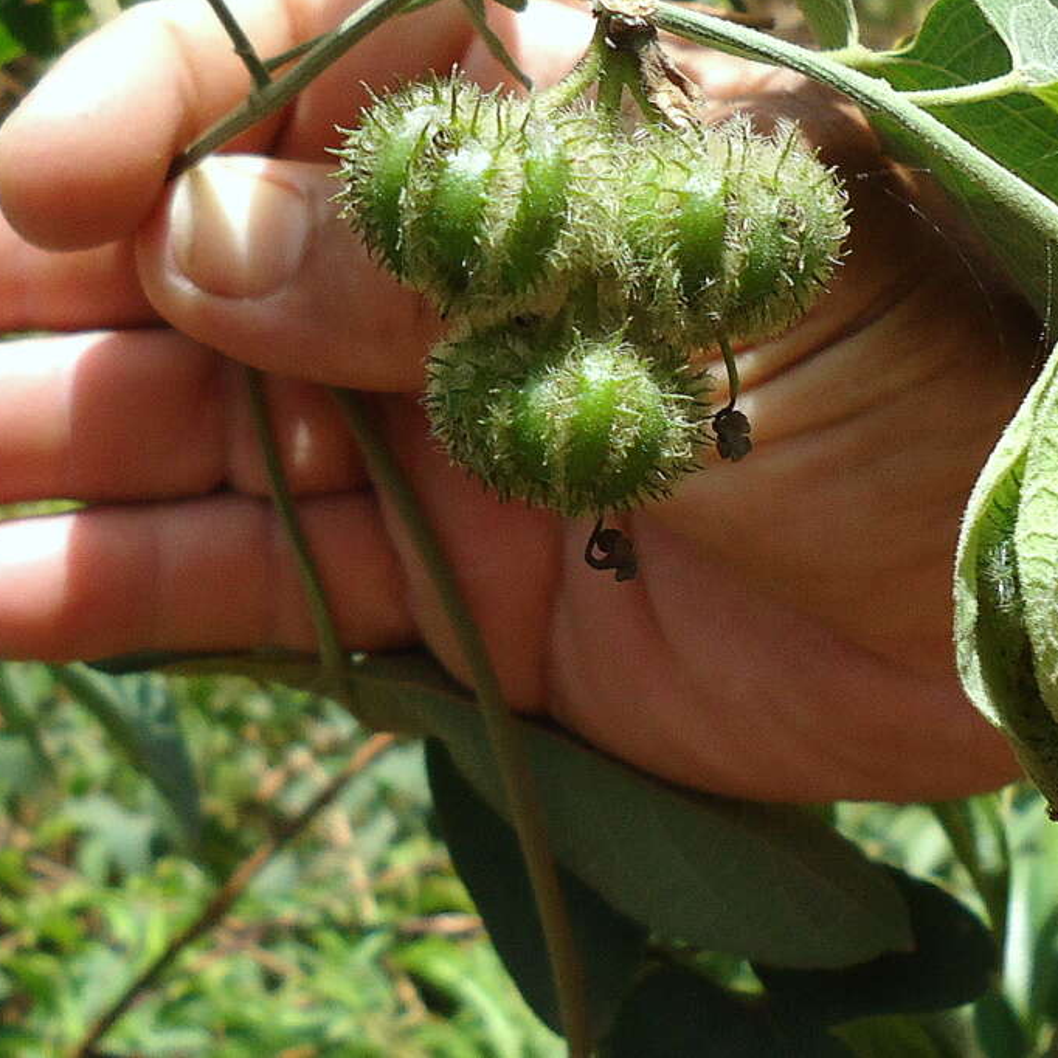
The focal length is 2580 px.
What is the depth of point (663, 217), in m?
0.335
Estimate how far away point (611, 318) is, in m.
0.348
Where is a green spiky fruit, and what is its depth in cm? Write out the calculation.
Position in the image: (567, 413)
Endpoints: (430, 388), (705, 438)
Apparent size = sqrt((705 - 430)^2 + (438 - 388)^2) = 280 px
Physical size: about 3.7 cm
Depth = focal length * physical size / apparent size = 2580 * 3.7 / 280 = 34.1 cm
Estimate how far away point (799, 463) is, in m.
0.457
